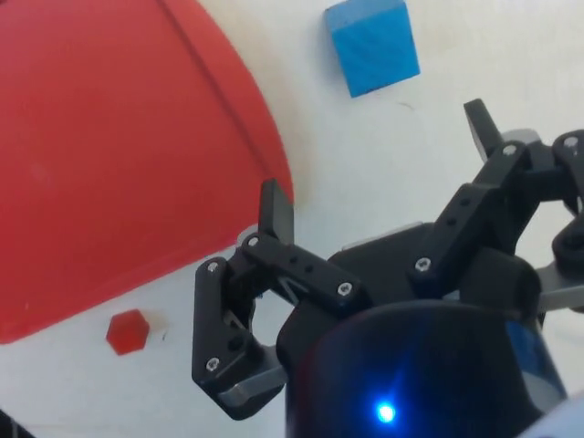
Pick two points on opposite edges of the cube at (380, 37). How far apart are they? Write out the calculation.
Actual size ≈ 5.0 cm
Edges: (335, 54), (410, 27)
Size in pixels = √((410 - 335)² + (54 - 27)²) = 80 px
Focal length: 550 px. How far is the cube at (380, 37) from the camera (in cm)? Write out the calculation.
Distance from the camera = focal length × actual size / size in pixels = 550 × 5.0 / 80 = 34.4 cm
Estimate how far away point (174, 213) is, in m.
0.493
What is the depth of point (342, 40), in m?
0.361
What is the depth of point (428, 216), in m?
0.511
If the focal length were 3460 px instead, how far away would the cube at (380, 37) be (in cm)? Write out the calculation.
Distance from the camera = focal length × actual size / size in pixels = 3460 × 5.0 / 80 = 216.2 cm
